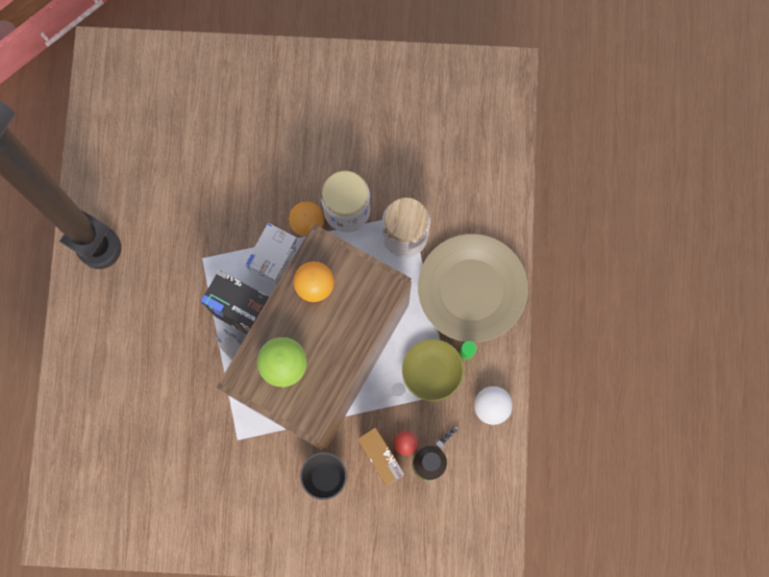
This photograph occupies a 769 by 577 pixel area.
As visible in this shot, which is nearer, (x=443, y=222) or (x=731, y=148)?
(x=443, y=222)

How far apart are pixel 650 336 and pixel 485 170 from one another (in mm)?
913

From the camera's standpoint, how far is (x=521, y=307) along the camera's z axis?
6.789 ft

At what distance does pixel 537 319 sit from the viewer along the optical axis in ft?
9.360

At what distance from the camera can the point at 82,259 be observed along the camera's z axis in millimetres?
2073

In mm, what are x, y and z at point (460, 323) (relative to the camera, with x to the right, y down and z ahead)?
(138, 63, 2078)

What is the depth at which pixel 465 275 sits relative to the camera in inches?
82.60

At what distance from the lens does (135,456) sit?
6.708 ft

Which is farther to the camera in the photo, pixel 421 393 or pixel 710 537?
pixel 710 537

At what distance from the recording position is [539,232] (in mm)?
2893

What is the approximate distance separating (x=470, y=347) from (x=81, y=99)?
86.8cm

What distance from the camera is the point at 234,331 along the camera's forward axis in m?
2.084

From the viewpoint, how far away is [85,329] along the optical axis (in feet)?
6.842

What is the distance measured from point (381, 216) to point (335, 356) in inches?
14.96

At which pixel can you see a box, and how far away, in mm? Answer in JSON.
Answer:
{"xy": [381, 457], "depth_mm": 1876}

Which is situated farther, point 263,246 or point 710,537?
point 710,537

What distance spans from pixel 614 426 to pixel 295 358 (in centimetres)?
127.0

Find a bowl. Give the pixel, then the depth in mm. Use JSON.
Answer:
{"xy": [433, 370], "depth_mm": 2067}

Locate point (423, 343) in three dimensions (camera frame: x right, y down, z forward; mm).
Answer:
(70, 99, 2057)
